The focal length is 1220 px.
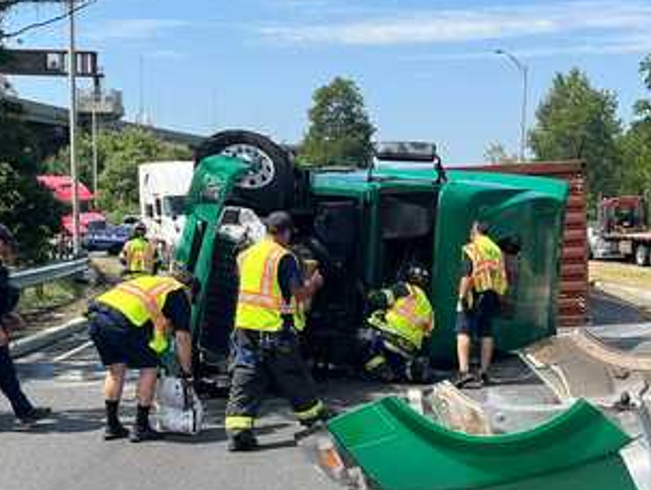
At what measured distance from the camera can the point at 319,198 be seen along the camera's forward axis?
39.0 feet

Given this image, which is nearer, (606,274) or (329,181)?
(329,181)

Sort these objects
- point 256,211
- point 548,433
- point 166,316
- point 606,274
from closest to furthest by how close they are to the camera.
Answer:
point 548,433, point 166,316, point 256,211, point 606,274

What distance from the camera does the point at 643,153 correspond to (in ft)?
255

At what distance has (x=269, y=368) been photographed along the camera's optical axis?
29.9ft

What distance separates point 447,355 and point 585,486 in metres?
8.18

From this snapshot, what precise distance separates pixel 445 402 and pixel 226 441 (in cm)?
384

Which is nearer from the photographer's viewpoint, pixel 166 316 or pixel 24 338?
pixel 166 316

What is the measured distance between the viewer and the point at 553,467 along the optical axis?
441cm

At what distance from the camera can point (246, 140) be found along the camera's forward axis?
1129 cm

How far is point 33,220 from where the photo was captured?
2663 cm

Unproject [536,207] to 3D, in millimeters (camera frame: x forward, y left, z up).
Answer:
(12498, -2161, 382)

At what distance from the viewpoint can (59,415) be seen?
10822 mm

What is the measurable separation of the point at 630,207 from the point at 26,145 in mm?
23130

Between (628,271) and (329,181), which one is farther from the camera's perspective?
(628,271)

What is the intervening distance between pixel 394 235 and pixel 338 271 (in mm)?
688

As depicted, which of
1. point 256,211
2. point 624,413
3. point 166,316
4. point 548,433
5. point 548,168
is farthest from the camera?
point 548,168

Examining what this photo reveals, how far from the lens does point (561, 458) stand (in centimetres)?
438

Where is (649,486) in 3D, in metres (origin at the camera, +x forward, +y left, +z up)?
(6.02, -1.63, -1.21)

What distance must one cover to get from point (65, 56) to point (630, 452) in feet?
114

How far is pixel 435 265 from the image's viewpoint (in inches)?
476

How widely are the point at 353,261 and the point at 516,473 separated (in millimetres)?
7508

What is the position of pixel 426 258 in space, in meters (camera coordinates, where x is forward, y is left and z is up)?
(12.32, -1.02, -0.14)
